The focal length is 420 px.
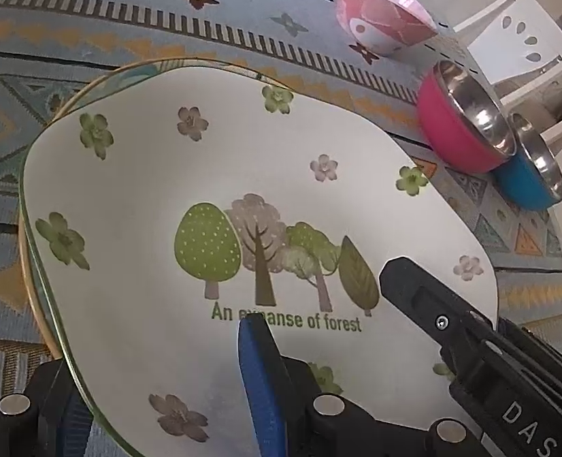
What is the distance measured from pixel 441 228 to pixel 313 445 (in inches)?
5.73

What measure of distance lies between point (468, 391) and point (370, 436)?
0.137 feet

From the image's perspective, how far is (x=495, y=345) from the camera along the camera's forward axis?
10.7 cm

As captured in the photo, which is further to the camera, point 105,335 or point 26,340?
point 26,340

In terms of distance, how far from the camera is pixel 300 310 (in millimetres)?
162

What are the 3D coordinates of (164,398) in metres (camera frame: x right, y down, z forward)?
(-0.030, 0.048, 0.107)

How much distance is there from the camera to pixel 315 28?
16.21 inches

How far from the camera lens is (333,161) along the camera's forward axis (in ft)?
0.657

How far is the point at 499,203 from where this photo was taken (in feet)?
1.442

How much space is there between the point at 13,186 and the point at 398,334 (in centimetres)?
19.9

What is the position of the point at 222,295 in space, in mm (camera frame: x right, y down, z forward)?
(-21, 24, 150)

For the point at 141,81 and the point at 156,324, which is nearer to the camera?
the point at 156,324

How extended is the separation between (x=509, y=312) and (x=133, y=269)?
36.3 centimetres

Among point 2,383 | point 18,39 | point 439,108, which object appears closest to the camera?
point 2,383

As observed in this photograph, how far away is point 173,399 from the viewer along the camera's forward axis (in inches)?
4.32

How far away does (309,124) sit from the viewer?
0.644ft

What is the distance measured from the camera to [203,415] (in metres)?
0.112

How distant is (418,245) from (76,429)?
166mm

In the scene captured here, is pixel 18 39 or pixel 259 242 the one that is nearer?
pixel 259 242

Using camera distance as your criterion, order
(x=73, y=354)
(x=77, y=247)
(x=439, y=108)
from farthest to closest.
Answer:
(x=439, y=108) → (x=77, y=247) → (x=73, y=354)

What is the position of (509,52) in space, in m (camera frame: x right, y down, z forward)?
(0.788, -0.544, 1.138)

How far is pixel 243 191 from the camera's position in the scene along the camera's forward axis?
0.586 feet

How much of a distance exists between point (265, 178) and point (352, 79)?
0.831 ft
